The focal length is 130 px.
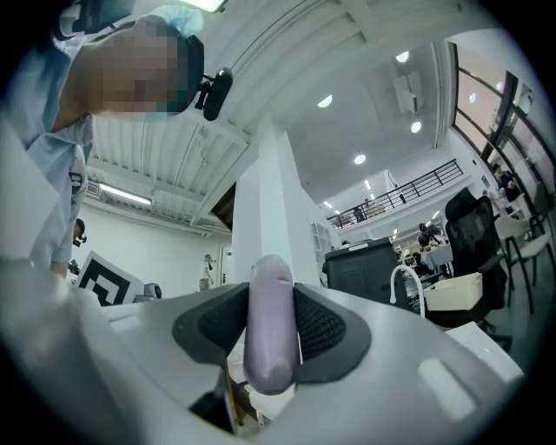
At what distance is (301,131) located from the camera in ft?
12.616

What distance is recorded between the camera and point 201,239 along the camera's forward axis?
3683 mm

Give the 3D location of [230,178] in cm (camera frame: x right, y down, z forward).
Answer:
(-72.1, -62.7, 191.5)

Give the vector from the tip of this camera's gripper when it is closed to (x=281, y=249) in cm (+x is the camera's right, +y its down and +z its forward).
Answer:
(2.8, 9.7, 52.9)

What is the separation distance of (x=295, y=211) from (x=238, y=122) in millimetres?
1427

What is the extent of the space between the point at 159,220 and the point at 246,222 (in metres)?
3.050

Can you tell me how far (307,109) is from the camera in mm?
1090

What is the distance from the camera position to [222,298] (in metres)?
0.074

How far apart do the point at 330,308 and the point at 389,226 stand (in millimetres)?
6104

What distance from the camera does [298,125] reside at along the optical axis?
3.667 meters

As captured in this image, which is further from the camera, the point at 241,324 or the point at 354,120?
the point at 354,120

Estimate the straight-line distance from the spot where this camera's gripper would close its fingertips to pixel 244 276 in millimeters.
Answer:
1349

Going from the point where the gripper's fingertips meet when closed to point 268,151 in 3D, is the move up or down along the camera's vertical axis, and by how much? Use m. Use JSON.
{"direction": "up", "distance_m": 0.603}

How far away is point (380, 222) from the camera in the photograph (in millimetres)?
4461

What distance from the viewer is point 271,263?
10.3 centimetres

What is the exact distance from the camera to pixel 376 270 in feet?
2.325

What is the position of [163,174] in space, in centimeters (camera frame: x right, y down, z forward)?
(-204.1, -80.9, 185.7)

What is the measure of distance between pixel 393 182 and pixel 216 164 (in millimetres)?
6342

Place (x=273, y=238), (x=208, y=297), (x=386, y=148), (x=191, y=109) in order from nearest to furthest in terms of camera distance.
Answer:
(x=208, y=297) → (x=273, y=238) → (x=191, y=109) → (x=386, y=148)

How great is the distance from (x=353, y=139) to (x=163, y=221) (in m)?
6.539

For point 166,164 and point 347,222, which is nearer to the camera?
point 166,164

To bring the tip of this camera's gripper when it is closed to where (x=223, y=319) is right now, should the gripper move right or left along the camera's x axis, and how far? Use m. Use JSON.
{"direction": "left", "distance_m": 0.028}

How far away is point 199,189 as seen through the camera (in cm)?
240.2

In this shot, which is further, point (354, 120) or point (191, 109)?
point (354, 120)

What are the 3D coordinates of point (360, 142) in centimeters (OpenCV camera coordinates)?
(303.8, -281.2, 397.7)

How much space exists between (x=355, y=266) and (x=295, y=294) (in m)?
0.901

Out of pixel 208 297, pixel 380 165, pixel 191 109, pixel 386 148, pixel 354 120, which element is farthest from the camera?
pixel 380 165
